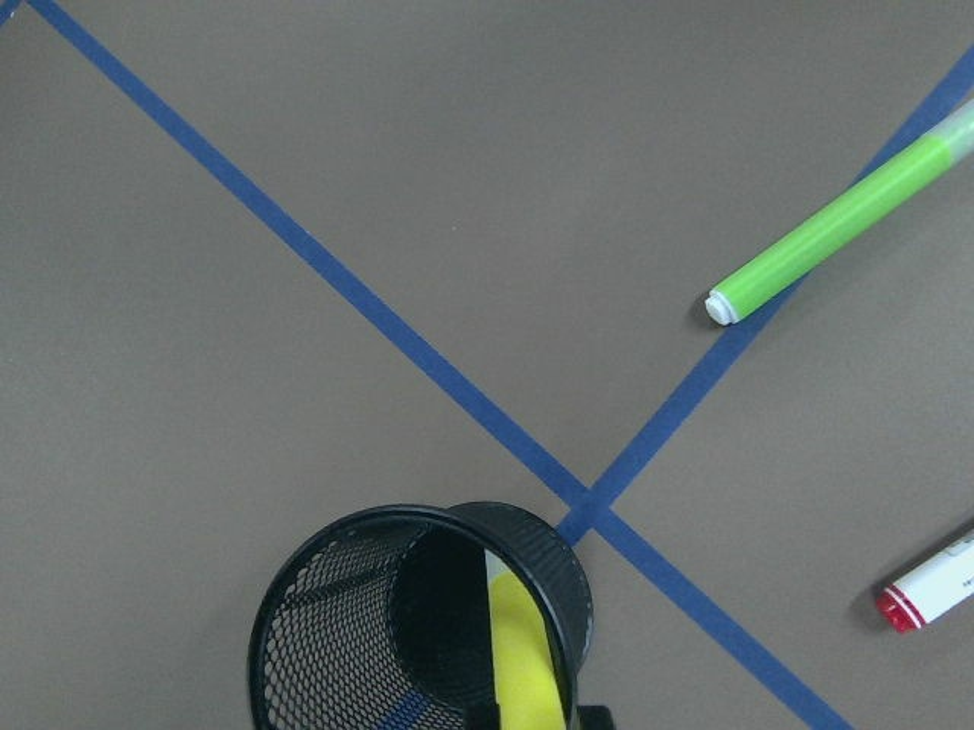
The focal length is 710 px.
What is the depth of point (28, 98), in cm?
36.6
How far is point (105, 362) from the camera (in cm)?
33.2
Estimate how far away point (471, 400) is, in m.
0.29
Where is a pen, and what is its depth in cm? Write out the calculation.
Position in the image: (945, 145)
Opposite edges: (835, 200), (859, 233)
Size in pixels = sqrt((859 - 835)^2 + (233 - 200)^2) = 41 px
True size: about 1.5 cm
Distance from the camera = focal length * true size / size in pixels = 710 * 1.5 / 41 = 26.0 cm
